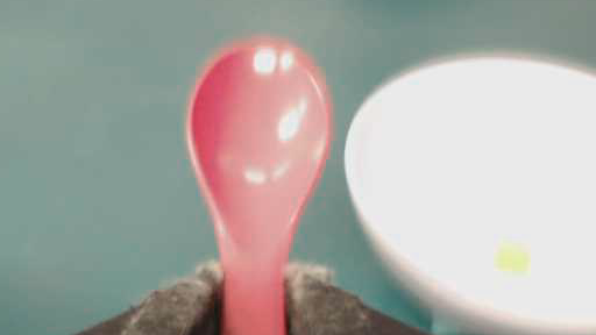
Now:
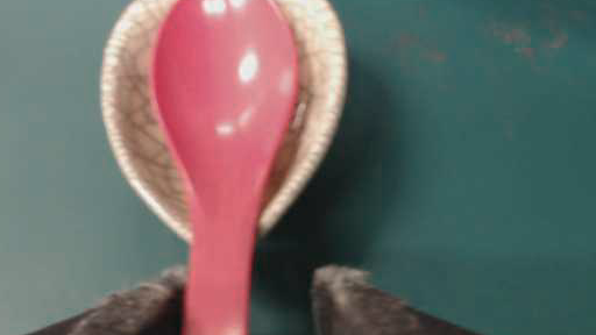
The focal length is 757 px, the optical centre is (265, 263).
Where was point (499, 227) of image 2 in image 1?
out of view
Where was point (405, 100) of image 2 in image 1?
out of view
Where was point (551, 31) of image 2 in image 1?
out of view
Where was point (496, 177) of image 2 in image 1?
out of view
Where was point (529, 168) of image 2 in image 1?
out of view
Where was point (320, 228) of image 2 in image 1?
out of view
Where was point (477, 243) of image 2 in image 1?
out of view
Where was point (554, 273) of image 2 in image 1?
out of view
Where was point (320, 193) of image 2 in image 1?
out of view
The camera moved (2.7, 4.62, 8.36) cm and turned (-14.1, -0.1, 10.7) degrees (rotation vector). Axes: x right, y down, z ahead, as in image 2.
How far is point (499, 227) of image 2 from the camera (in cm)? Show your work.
Same point in image 1: out of view, so can't triangulate
Depth: about 19.4 cm
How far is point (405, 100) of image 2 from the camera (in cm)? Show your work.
Same point in image 1: out of view, so can't triangulate
Depth: about 21.7 cm
